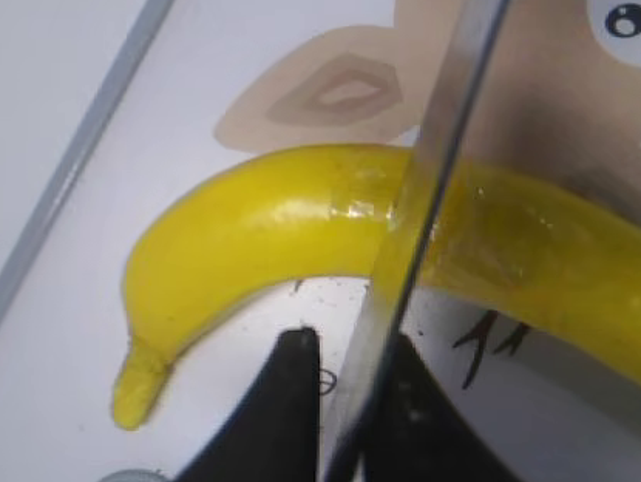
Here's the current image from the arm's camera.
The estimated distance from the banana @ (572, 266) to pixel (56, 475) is 6.0 inches.
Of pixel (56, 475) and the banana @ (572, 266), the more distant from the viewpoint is pixel (56, 475).
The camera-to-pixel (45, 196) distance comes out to 8.9 inches.
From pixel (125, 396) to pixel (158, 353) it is 0.6 inches.
